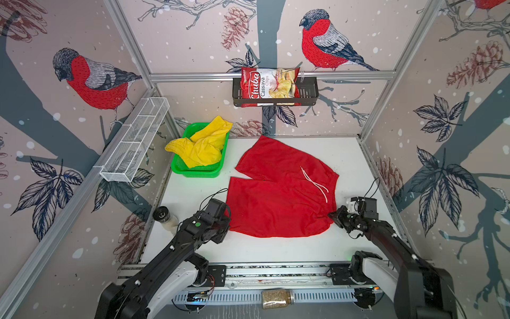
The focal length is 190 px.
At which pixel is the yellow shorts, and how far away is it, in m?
(204, 146), 1.061 m
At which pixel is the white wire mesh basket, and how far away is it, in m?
(152, 109), 0.931 m
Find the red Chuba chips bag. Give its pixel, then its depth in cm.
(255, 83), 89.0 cm
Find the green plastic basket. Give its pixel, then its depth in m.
(178, 166), 1.020 m
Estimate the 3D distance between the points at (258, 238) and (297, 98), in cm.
66.3
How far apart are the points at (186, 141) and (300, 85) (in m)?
0.663
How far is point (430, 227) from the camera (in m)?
0.779
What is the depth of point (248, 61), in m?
0.927
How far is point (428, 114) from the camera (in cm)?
76.8
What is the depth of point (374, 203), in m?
0.697
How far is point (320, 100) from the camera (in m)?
1.085
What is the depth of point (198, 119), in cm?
115.9
